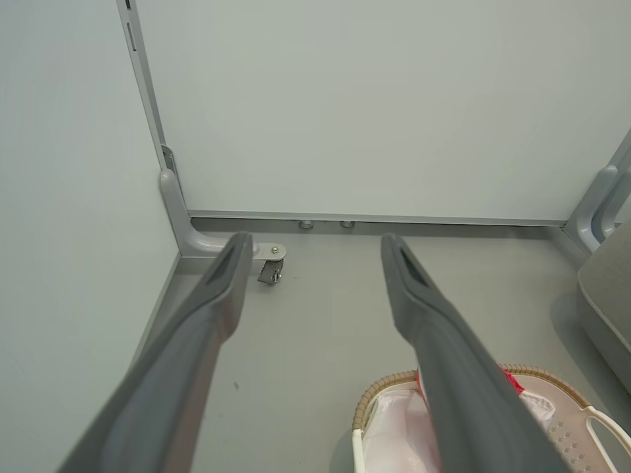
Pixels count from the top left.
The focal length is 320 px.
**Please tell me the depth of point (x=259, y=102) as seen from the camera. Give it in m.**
0.565 m

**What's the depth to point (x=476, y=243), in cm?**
82.2 cm

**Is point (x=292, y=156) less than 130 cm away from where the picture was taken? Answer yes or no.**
yes

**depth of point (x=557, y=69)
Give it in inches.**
21.8 in

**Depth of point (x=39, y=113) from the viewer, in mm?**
258 mm

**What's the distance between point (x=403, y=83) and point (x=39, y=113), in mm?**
521 mm

